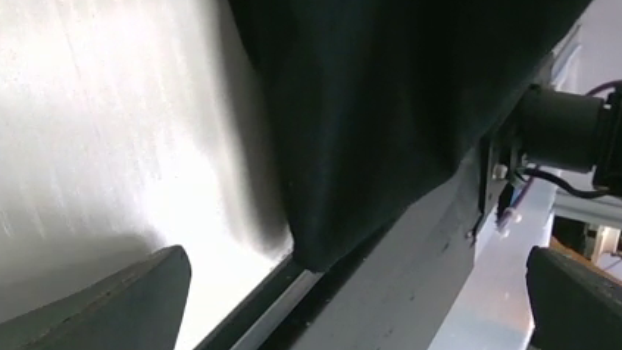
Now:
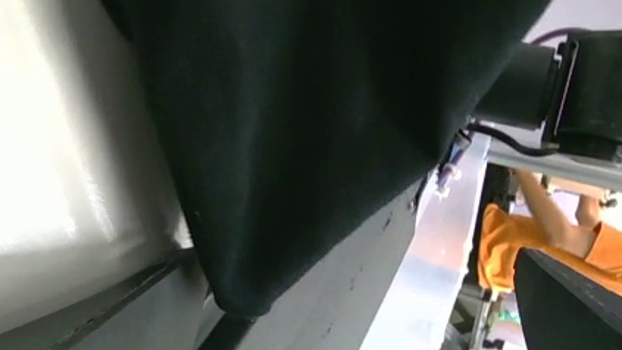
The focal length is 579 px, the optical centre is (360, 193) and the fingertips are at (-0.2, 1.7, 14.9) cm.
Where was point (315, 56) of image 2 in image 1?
[377, 88]
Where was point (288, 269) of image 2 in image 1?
[347, 237]
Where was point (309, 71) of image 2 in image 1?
[373, 98]
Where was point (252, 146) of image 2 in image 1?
[332, 147]
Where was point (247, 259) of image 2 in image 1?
[324, 226]
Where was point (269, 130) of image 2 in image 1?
[344, 137]
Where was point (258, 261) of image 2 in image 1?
[331, 229]
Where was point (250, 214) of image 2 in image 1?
[329, 197]
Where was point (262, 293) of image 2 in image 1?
[329, 253]
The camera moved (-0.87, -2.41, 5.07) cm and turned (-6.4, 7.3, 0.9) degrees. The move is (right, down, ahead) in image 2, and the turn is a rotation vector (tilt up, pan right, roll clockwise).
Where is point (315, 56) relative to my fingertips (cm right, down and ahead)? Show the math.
In image 1: (377, 88)
Lens distortion: small
Corrected for the turn = (377, 88) rotated by (6.4, -7.3, -0.9) degrees = (300, 19)
Parallax in y = 19 - 56 = -37 px
Pixels from centre = 19 - 193 = -174 px
Depth = (focal length * move down - pixels from centre * move ahead) / parallax = (579 * (-2.41) - (-174) * 5.07) / (-37) = (-1395.39 - (-882.18)) / (-37) = -513.21 / (-37) = 13.9 cm
Right of the camera = (x - centre x) * depth / focal length = (315 - 360) * 13.9 / 579 = -1.1 cm
Down from the camera = (y - centre y) * depth / focal length = (56 - 193) * 13.9 / 579 = -3.3 cm
From the fingertips = (right, down, depth) - fingertips = (-1.1, -3.3, 13.9) - (-0.2, 1.7, 14.9) = (-0.9, -5.0, -1.0) cm
Between the fingers? no
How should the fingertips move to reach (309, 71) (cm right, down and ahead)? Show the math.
In image 1: (373, 98)
Lens distortion: small
Corrected for the turn = (373, 98) rotated by (6.4, -7.3, -0.9) degrees = (296, 30)
Parallax in y = 30 - 71 = -41 px
Pixels from centre = 30 - 193 = -163 px
Depth = (focal length * move down - pixels from centre * move ahead) / parallax = (579 * (-2.41) - (-163) * 5.07) / (-41) = (-1395.39 - (-826.41)) / (-41) = -568.98 / (-41) = 13.9 cm
Right of the camera = (x - centre x) * depth / focal length = (309 - 360) * 13.9 / 579 = -1.2 cm
Down from the camera = (y - centre y) * depth / focal length = (71 - 193) * 13.9 / 579 = -2.9 cm
From the fingertips = (right, down, depth) - fingertips = (-1.2, -2.9, 13.9) - (-0.2, 1.7, 14.9) = (-1.0, -4.6, -1.0) cm
Between the fingers? no
